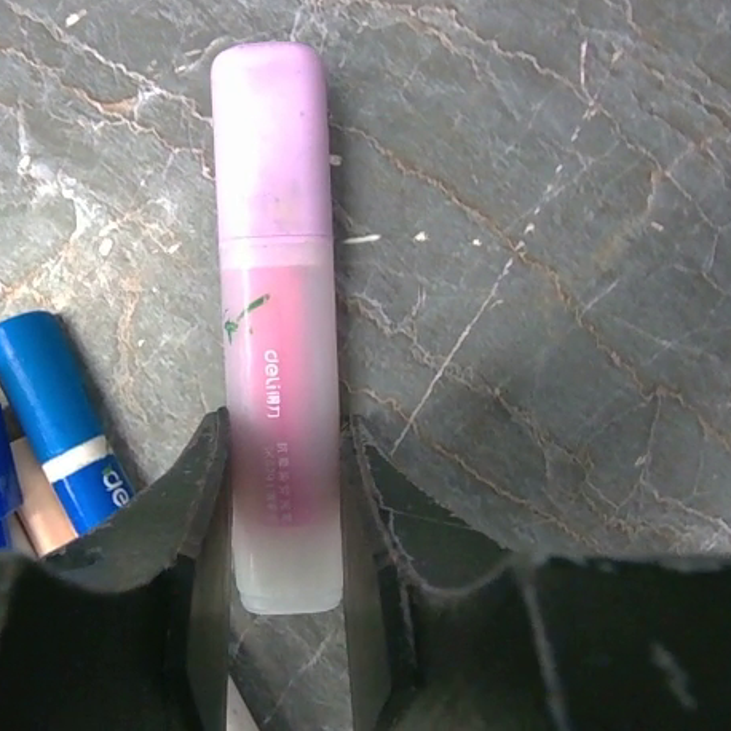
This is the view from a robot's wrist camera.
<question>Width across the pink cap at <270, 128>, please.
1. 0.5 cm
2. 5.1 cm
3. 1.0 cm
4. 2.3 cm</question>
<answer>4.</answer>
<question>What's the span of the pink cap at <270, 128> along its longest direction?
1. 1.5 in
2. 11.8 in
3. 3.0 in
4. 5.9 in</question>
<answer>1.</answer>
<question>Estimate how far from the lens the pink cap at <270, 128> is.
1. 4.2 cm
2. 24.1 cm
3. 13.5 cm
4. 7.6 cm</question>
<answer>3.</answer>
